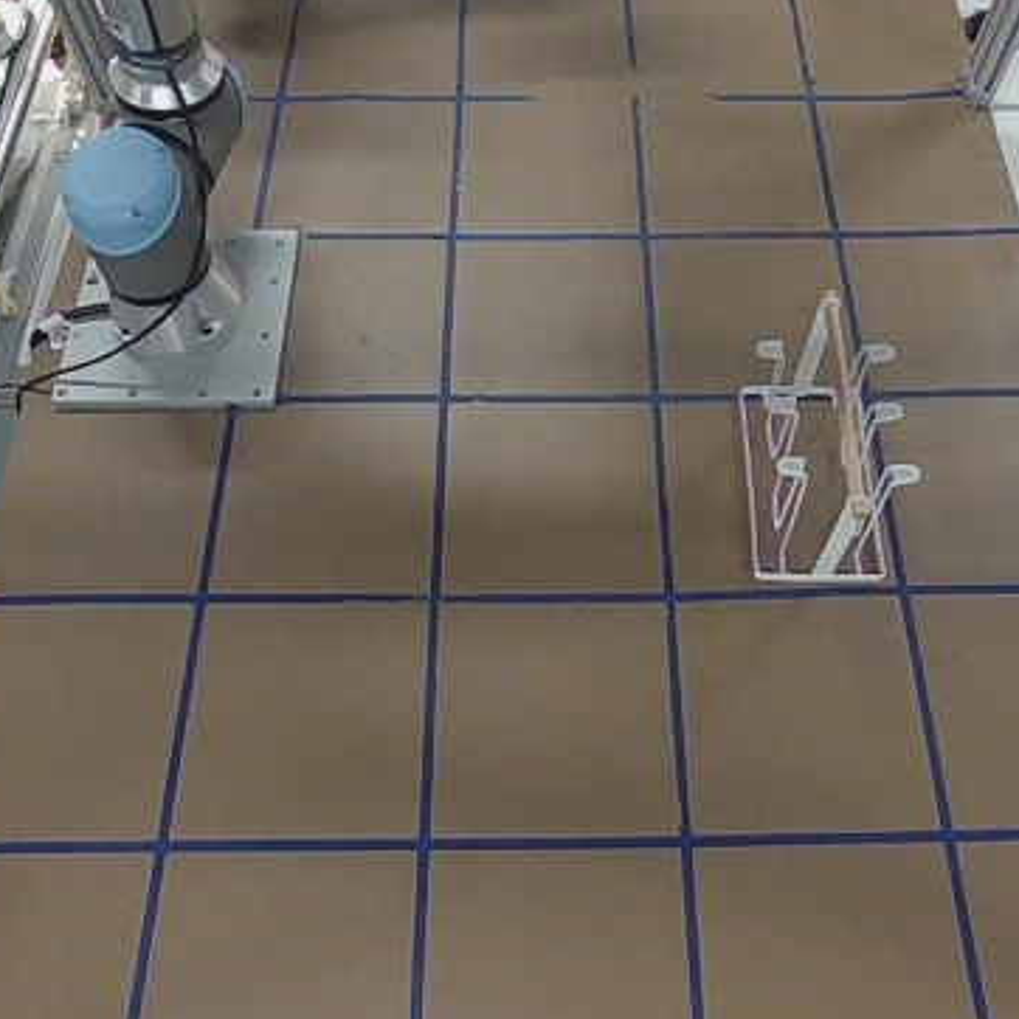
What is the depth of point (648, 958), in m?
0.898
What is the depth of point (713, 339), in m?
1.222
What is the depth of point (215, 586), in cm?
107.2
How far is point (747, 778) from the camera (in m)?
0.972
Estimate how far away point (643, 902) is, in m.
0.920
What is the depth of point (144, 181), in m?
1.027
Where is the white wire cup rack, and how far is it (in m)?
(817, 491), 1.117 m
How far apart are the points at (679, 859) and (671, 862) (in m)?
0.008
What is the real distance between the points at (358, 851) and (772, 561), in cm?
49.3
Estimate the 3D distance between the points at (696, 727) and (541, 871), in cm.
19.7
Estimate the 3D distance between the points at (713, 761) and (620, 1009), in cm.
22.6
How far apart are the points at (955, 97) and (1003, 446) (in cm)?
53.9
